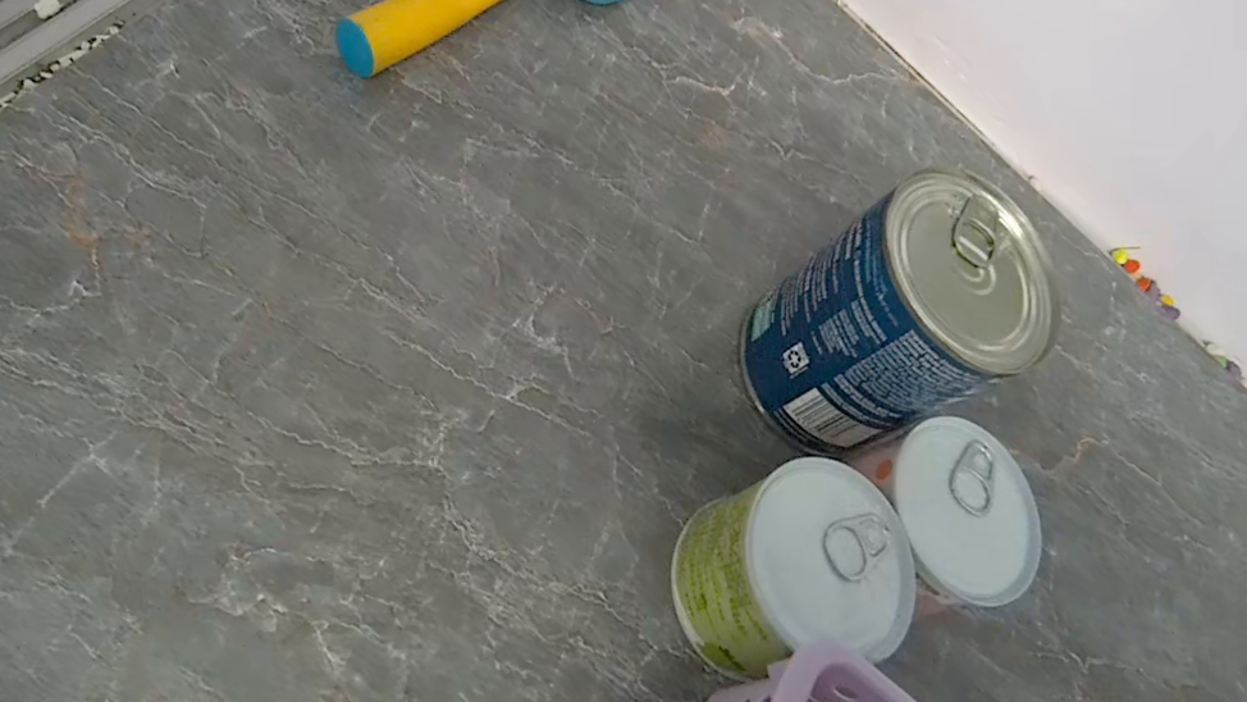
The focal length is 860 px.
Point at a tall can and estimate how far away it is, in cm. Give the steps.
Pixel: (912, 310)
Endpoints: (852, 224), (936, 409)
Apparent size = √((936 - 852)² + (409 - 224)²) = 203 px
Physical size ≈ 7.8 cm
Distance = focal length × physical size / apparent size = 860 × 7.8 / 203 = 33.0 cm
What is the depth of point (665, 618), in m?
0.362
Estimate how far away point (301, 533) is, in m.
0.321
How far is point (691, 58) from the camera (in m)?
0.483
